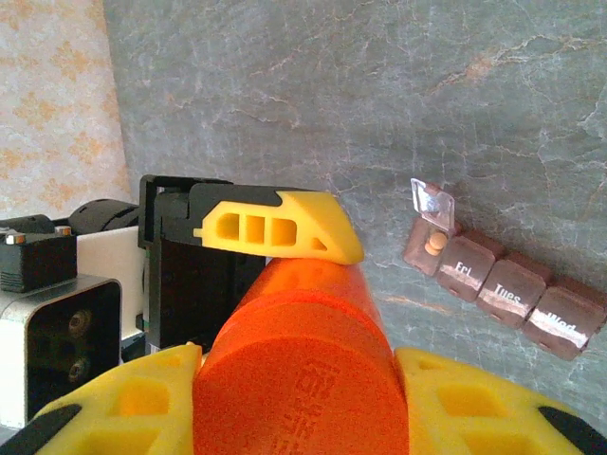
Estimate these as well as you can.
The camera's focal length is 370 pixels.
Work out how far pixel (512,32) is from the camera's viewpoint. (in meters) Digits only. 0.20
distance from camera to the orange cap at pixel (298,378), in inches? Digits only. 3
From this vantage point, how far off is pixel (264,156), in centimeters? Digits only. 37
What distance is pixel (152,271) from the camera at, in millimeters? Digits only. 166
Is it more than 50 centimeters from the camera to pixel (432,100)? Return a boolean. false
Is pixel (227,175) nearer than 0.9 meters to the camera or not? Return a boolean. true
